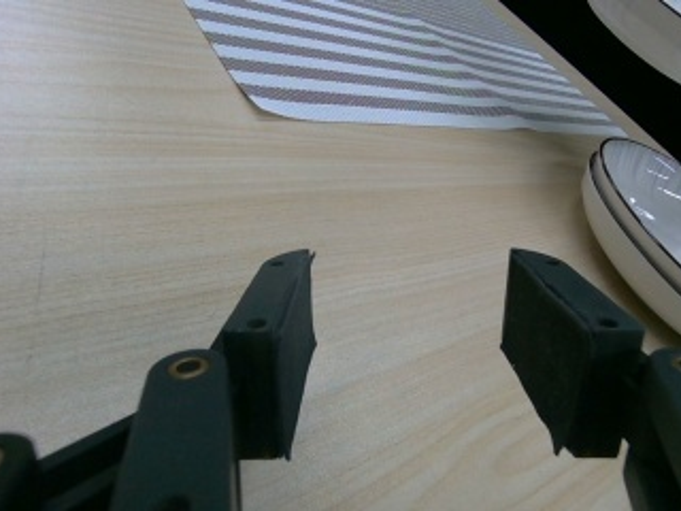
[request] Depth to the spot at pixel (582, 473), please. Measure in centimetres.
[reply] I'd say 15.8 centimetres.
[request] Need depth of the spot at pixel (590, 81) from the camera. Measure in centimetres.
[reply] Looks like 60.7 centimetres.
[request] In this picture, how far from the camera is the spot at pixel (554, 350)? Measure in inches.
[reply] 3.0 inches, roughly.
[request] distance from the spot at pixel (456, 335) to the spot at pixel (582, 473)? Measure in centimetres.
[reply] About 6.5 centimetres.
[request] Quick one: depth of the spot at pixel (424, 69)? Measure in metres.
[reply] The spot at pixel (424, 69) sits about 0.339 metres away.
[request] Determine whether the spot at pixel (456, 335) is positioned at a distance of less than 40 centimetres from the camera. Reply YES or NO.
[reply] YES
